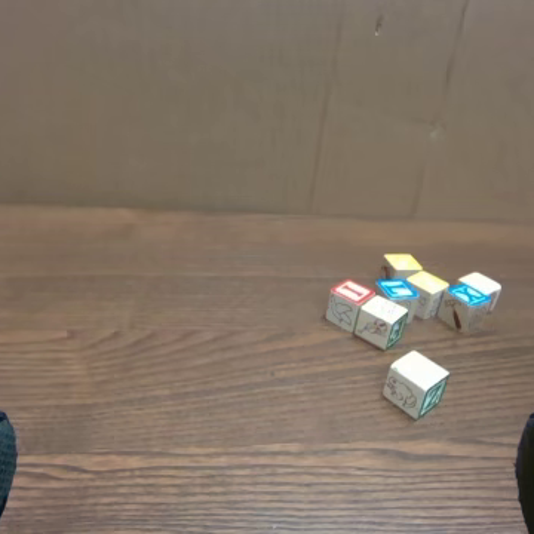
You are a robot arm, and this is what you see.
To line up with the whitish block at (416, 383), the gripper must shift right.
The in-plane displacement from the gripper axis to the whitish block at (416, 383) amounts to 10.8 centimeters to the right and 14.2 centimeters down.
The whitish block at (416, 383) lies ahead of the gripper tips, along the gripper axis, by 18.9 centimeters.
